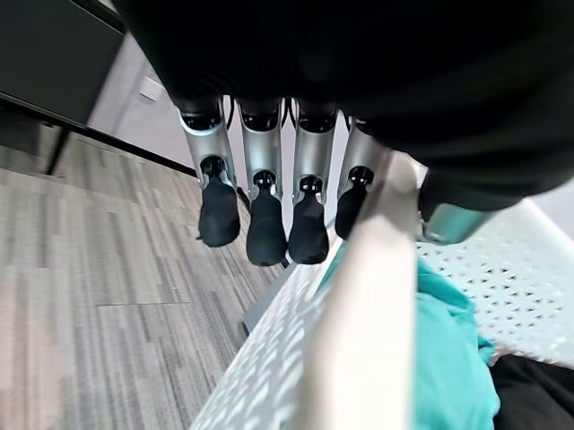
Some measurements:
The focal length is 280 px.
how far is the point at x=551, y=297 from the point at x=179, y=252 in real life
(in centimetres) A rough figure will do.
113 centimetres

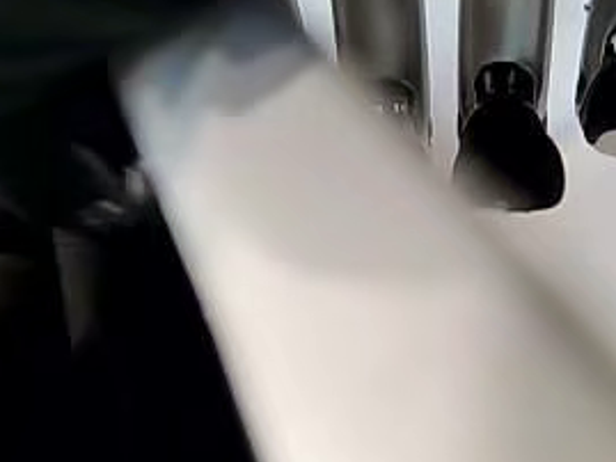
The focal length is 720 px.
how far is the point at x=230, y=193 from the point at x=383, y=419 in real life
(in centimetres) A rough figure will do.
3 centimetres

